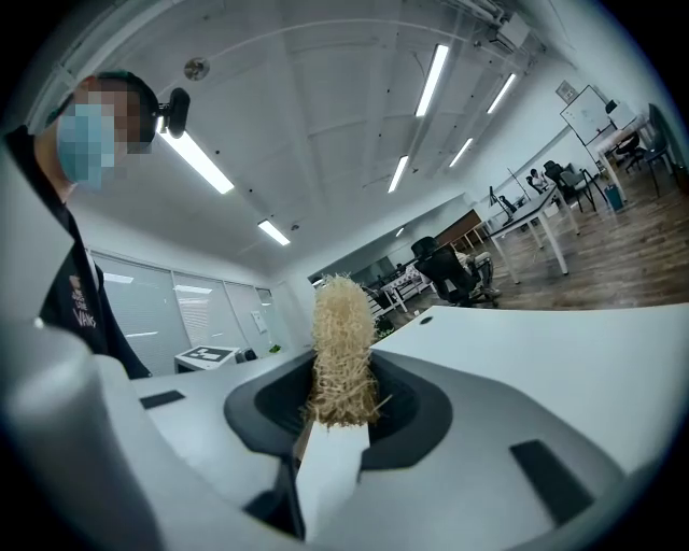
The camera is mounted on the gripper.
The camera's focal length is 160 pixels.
Prompt: I want to know how far the spot at pixel x=454, y=329 is from the camera.
a) 22 centimetres
b) 11 centimetres
c) 44 centimetres
d) 5 centimetres
Response: c) 44 centimetres

Prompt: I want to know how far the spot at pixel x=361, y=269 is from the camera.
a) 954 centimetres
b) 345 centimetres
c) 574 centimetres
Response: c) 574 centimetres

Prompt: I want to know how far the spot at pixel x=266, y=296 is from the camera.
a) 273 centimetres
b) 172 centimetres
c) 435 centimetres
d) 693 centimetres
Response: c) 435 centimetres

Prompt: I want to know how far the spot at pixel x=342, y=228 is from the camera.
a) 124 centimetres
b) 1059 centimetres
c) 518 centimetres
d) 253 centimetres
Response: c) 518 centimetres

Prompt: I want to know how far the spot at pixel x=467, y=202 is from the camera.
a) 324 centimetres
b) 509 centimetres
Response: b) 509 centimetres

Prompt: I want to know how far the spot at pixel x=409, y=153 is from the camera.
a) 1396 centimetres
b) 728 centimetres
c) 379 centimetres
Response: c) 379 centimetres

Prompt: Looking at this photo, what's the depth of the spot at pixel x=411, y=236?
a) 190 centimetres
b) 579 centimetres
c) 276 centimetres
d) 400 centimetres
Response: b) 579 centimetres

